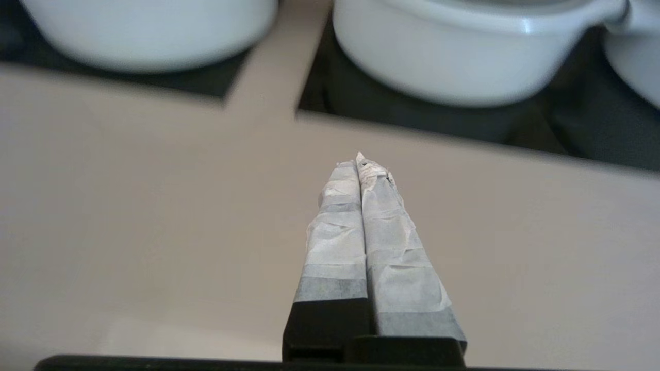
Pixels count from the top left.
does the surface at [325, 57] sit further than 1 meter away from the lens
no
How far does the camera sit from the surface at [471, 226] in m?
0.314 meters
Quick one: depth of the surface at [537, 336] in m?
0.263 meters
